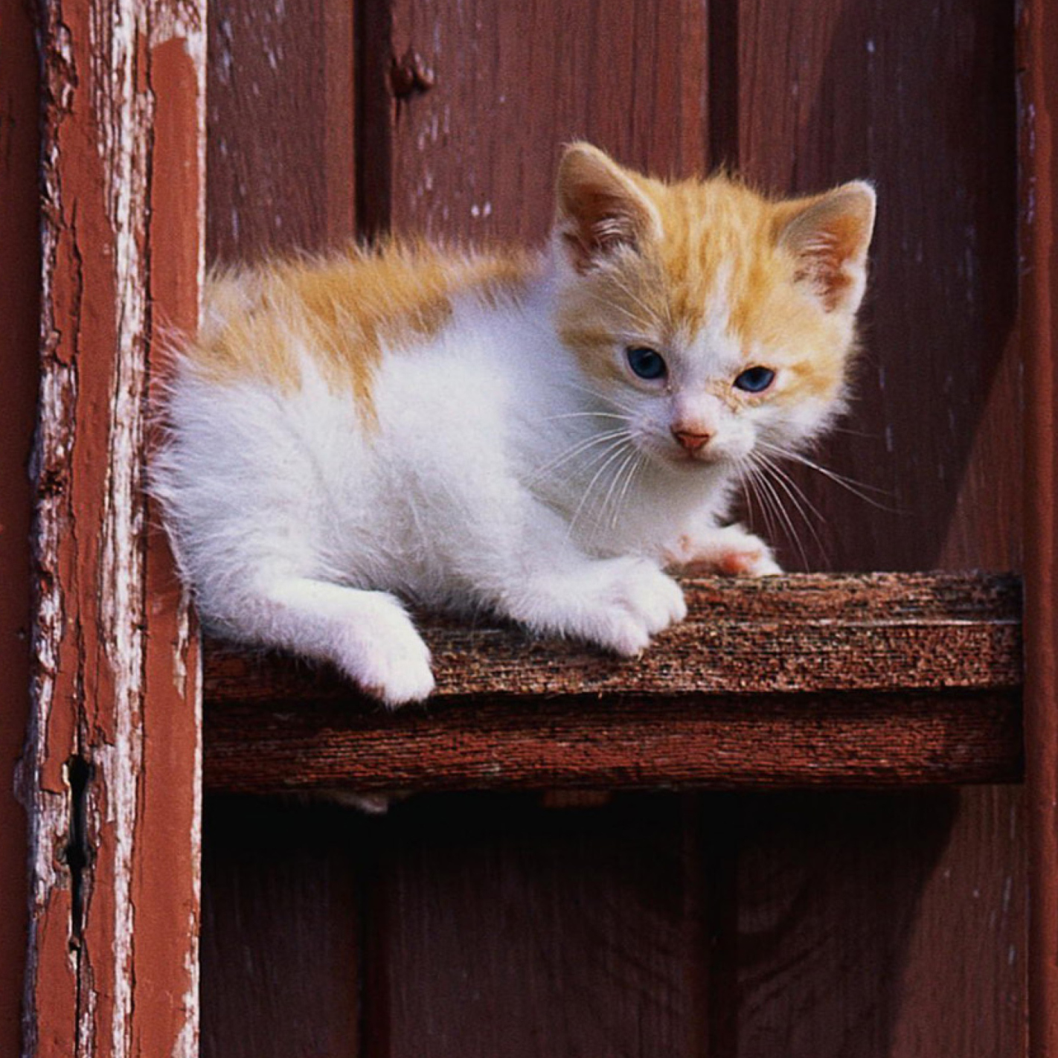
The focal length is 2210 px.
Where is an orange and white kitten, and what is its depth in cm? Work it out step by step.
Position in the image: (506, 418)
Endpoints: (176, 540), (865, 278)
Size in pixels = √((865 − 176)² + (540 − 278)²) = 737 px
Actual size ≈ 18.1 cm
Depth = focal length × actual size / size in pixels = 2210 × 18.1 / 737 = 54.3 cm
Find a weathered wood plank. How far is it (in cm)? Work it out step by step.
Position in the image: (663, 701)
Endpoints: (205, 745), (1016, 671)
Size in pixels = √((1016 − 205)² + (745 − 671)²) = 814 px
Actual size ≈ 18.6 cm
Depth = focal length × actual size / size in pixels = 2210 × 18.6 / 814 = 50.5 cm
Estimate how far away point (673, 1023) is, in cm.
57.7
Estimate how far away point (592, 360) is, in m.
0.56
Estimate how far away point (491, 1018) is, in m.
0.58
